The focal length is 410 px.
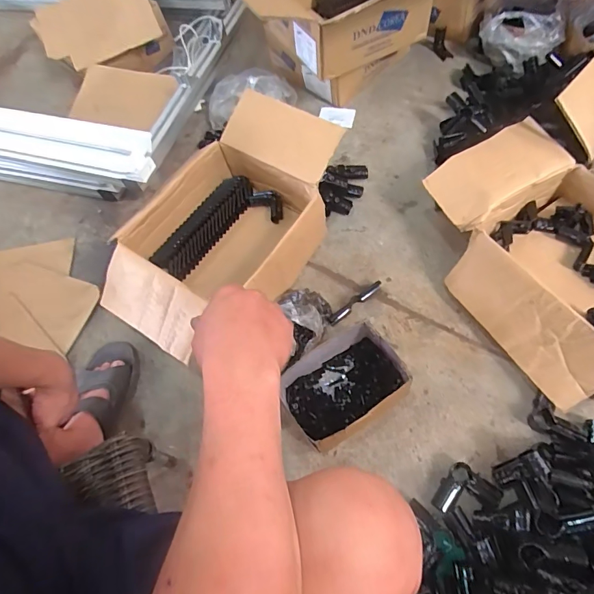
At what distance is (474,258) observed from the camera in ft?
2.37

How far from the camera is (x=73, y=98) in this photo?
1.36 meters

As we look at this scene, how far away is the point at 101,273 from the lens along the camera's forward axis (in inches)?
38.00

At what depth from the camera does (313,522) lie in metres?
0.30

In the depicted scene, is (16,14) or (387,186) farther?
(16,14)

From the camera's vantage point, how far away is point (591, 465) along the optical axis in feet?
2.01

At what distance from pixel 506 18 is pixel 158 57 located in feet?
3.50

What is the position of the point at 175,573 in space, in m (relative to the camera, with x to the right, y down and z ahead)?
(-0.072, 0.166, 0.258)

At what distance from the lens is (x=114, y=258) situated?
839 millimetres

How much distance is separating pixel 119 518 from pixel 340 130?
0.72m

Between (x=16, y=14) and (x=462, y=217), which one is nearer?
(x=462, y=217)

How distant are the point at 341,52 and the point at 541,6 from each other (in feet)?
2.38

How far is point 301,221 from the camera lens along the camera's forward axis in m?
0.78

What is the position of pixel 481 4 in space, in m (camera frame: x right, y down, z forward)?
(0.566, -0.893, 1.173)

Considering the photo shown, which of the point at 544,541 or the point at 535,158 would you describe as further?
the point at 535,158

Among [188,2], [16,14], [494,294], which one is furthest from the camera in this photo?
[16,14]

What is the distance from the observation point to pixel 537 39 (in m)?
0.99

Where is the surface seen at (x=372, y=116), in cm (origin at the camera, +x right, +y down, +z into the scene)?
(20.0, -48.0, 104.5)

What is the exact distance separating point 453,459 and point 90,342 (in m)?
0.77

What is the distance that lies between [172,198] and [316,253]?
0.34m

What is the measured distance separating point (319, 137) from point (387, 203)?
0.787ft

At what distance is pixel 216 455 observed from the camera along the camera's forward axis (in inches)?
11.47

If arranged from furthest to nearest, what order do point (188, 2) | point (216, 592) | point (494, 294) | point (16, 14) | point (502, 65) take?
point (16, 14) > point (188, 2) > point (502, 65) > point (494, 294) > point (216, 592)
